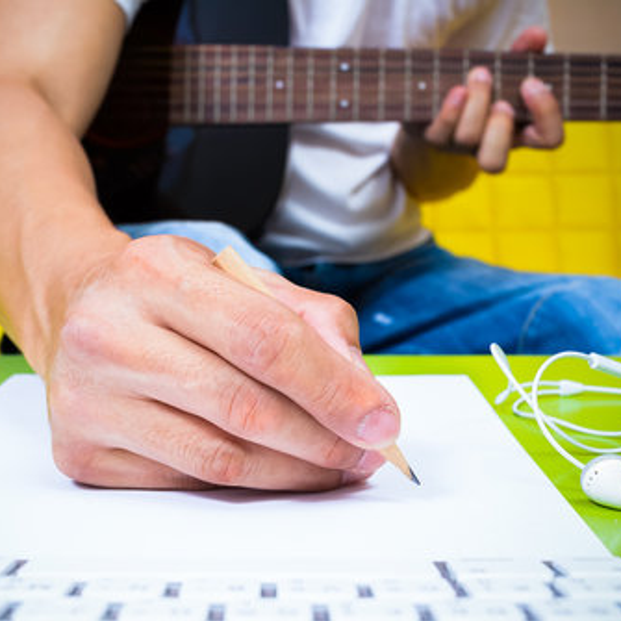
**how far is the pencil at pixel <254, 282> from the white paper at pixel <228, 525> in real life
I need it in centimetres. Answer in JSON.**
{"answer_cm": 6.9}

**Camera distance of the pencil at pixel <254, 282>? I need it in centimetres. Answer in JSON.**
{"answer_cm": 35.9}

**Distance of the white paper at pixel <228, 525> from the lens? I need it in centimetres. Answer in JSON.**
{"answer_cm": 33.6}

**Checking: how far is point <295, 557> from my camera right now? I need it in centimetres. Answer in JSON.**
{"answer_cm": 31.6}

**What is the depth value of point <284, 379>? I need it in centimetres. Answer in JSON.**
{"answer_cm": 32.3}

**Work out how far point <180, 451> is from the camera's viewpoint. I need it in centimetres. Answer in JSON.**
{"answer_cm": 34.6}

**How far is point <488, 538> from where the picture was taken? I need it in centimetres. Answer in JSON.**
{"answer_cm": 32.6}

